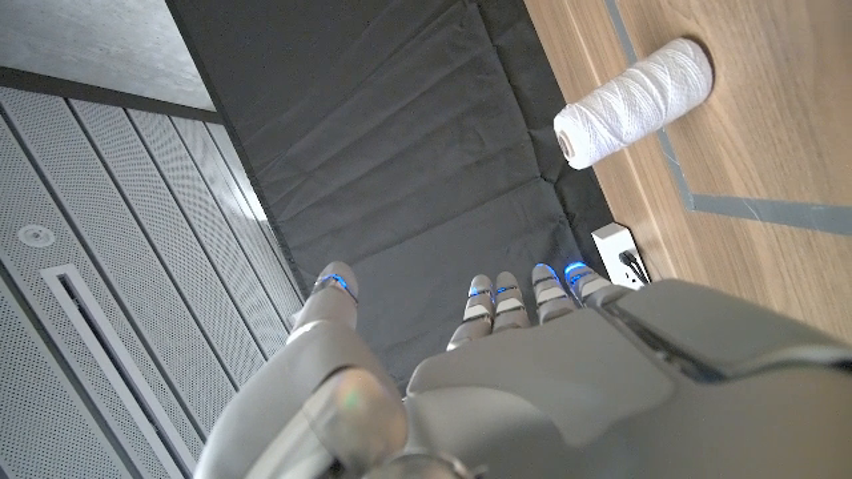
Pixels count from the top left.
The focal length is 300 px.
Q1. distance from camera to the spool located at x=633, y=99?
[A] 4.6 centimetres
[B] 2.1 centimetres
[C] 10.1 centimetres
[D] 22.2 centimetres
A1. [D]

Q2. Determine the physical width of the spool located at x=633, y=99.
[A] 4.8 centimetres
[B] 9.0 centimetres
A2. [A]

